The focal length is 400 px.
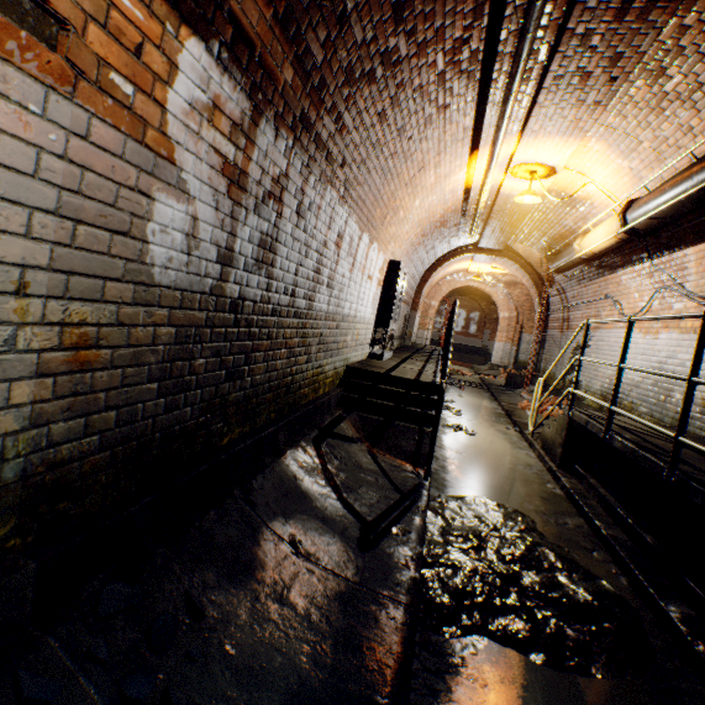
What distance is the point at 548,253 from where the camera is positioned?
976cm

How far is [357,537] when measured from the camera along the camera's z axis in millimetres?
2928

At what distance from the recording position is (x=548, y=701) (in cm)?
208

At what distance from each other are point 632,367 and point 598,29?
126 inches

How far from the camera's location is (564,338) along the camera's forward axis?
11.1 m

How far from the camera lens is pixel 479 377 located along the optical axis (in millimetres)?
16957

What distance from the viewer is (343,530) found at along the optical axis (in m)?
2.96

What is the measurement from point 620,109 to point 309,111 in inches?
172

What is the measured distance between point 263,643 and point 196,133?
2395mm

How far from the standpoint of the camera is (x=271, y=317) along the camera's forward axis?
10.1ft

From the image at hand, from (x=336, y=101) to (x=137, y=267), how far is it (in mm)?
2280

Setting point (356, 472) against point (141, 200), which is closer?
point (141, 200)

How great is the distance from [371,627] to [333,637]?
23 centimetres

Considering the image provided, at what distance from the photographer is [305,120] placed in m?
2.78

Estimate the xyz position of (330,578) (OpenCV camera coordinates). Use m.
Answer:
(-0.14, 1.36, 2.42)

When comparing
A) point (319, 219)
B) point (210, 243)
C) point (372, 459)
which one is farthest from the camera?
point (372, 459)

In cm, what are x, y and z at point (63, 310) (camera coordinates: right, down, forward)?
(-103, -15, 139)

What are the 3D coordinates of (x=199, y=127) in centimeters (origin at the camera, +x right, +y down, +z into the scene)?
(-73, -107, 183)

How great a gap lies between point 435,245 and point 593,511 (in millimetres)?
8540

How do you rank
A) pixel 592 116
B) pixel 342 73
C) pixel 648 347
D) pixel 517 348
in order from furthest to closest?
pixel 517 348 > pixel 648 347 > pixel 592 116 > pixel 342 73

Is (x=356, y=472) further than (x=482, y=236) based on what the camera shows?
No

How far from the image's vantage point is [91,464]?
166 centimetres

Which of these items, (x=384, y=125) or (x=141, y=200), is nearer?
(x=141, y=200)
